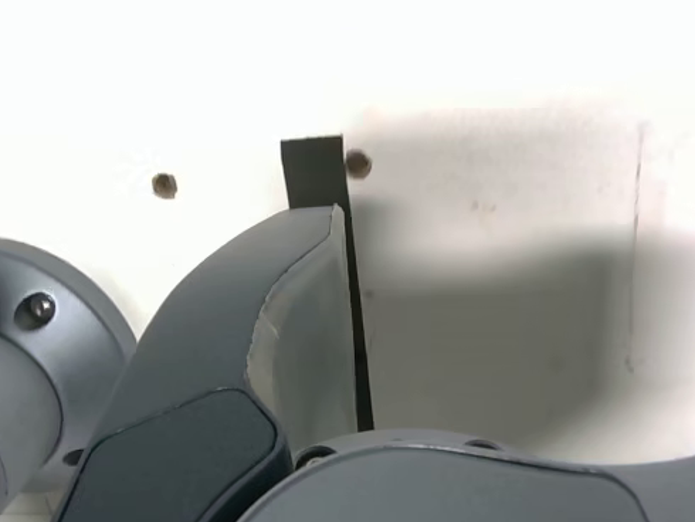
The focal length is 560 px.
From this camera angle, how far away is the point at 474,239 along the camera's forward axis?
0.184 meters

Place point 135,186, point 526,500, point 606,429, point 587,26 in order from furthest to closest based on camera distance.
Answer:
point 606,429
point 135,186
point 587,26
point 526,500

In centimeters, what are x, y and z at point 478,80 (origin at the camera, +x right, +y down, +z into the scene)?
(3.9, -5.4, 16.7)

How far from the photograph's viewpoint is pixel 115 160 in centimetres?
18.0

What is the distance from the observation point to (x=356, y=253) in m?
0.188

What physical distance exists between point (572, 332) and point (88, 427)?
175mm

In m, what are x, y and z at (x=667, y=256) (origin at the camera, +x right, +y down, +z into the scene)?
(0.105, -0.002, 0.183)

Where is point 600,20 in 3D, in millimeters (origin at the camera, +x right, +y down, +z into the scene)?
(73, -69, 160)

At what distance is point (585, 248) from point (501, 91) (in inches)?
2.33

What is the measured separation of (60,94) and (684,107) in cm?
19.3

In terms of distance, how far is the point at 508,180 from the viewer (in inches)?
6.97

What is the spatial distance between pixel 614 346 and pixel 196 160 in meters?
0.157

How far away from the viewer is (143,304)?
197 mm

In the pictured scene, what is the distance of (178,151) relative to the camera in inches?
7.01

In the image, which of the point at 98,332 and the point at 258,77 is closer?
the point at 258,77

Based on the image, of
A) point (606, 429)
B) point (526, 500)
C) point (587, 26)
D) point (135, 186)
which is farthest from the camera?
point (606, 429)

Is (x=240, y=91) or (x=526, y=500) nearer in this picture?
(x=526, y=500)

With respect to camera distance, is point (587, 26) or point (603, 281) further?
point (603, 281)

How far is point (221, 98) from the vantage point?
0.564 ft

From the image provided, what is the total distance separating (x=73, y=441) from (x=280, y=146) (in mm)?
129

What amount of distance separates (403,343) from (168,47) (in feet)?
0.410

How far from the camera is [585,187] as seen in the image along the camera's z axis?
17.7cm

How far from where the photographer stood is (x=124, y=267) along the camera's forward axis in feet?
0.634
